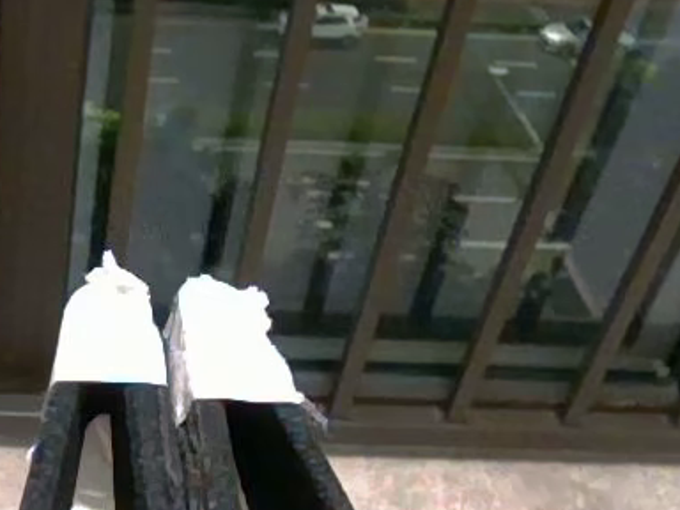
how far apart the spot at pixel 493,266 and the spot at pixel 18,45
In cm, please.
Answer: 49.8
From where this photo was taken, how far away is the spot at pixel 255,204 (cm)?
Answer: 102.7
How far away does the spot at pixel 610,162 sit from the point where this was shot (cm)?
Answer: 111.6
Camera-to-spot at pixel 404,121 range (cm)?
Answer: 102.5
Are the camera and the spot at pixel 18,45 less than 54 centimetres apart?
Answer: no
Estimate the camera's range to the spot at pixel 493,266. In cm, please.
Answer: 114.7
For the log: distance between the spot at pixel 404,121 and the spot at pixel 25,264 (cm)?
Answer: 35.5
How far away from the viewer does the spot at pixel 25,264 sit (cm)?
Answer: 102.6
